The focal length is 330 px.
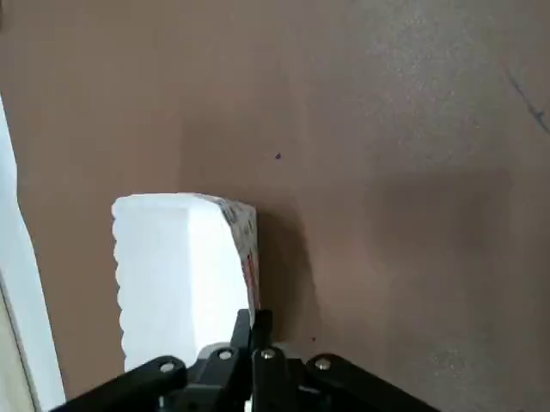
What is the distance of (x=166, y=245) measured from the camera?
18.5 cm

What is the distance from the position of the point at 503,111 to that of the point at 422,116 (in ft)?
0.095

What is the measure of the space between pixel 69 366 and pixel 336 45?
39.1 centimetres

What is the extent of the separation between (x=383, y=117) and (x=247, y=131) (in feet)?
0.248

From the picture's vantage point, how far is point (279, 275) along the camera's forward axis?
19.2cm

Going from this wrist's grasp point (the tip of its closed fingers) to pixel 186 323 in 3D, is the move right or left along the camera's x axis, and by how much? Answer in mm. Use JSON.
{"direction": "left", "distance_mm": 44}

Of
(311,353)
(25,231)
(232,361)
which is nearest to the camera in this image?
(232,361)

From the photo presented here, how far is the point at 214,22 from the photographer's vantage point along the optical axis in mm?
189

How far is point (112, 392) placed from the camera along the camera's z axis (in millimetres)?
91

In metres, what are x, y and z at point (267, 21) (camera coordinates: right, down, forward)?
(-0.004, -0.097, 0.172)

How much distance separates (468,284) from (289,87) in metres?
0.125

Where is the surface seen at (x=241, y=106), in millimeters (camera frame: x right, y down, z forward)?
(-20, -57, 188)

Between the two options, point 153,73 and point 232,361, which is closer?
point 232,361

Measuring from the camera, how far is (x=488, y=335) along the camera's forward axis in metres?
0.141

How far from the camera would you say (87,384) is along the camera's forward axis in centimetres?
32.8

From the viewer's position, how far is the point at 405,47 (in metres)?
0.141

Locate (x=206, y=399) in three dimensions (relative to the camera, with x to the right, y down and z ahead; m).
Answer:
(-0.017, 0.047, 0.080)

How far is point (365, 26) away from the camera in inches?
5.84

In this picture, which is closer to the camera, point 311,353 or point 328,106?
point 328,106

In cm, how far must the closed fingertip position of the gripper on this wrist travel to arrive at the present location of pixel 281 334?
4.8

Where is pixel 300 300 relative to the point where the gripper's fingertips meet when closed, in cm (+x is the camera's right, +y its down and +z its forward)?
(2.2, -0.2, 3.2)

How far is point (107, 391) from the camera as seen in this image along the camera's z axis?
9.2 cm

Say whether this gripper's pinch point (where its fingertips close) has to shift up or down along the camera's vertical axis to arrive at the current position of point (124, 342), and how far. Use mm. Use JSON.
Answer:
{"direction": "down", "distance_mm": 23}

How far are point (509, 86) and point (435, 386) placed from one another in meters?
0.135

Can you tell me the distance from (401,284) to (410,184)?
0.157ft

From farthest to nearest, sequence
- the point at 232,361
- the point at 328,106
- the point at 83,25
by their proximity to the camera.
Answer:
1. the point at 83,25
2. the point at 328,106
3. the point at 232,361

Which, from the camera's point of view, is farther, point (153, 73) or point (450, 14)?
point (153, 73)
